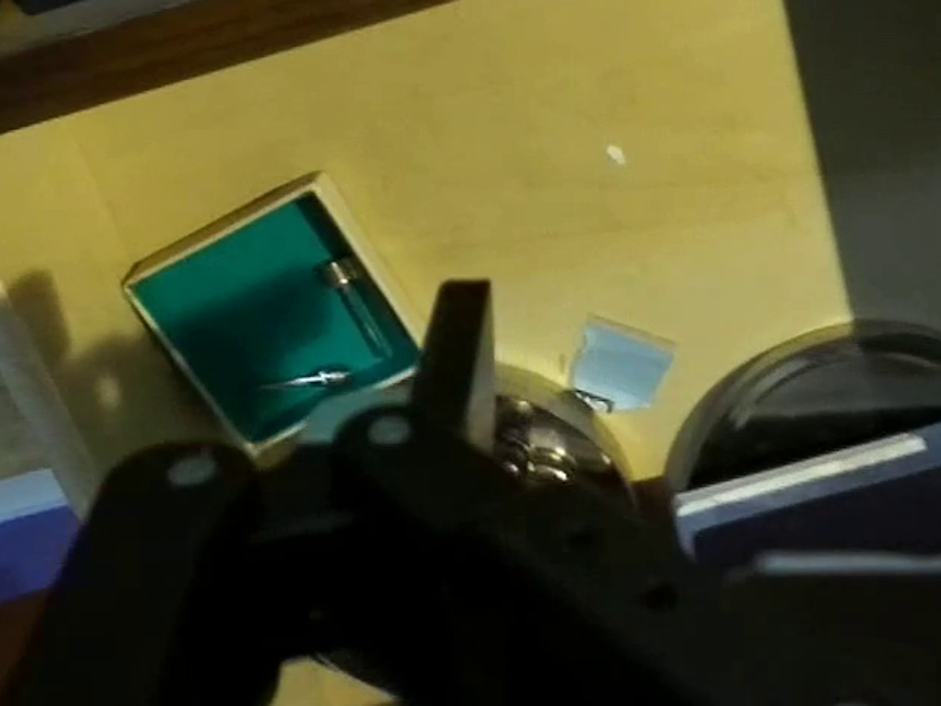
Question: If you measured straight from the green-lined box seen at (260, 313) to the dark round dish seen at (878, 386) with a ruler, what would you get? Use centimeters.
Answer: 20.9cm

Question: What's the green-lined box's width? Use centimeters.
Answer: 6.8cm

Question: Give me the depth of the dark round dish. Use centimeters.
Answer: 37.8cm

